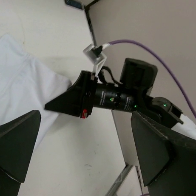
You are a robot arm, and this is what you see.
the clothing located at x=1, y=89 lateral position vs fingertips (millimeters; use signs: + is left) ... 181
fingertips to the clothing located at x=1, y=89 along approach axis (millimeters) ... 143
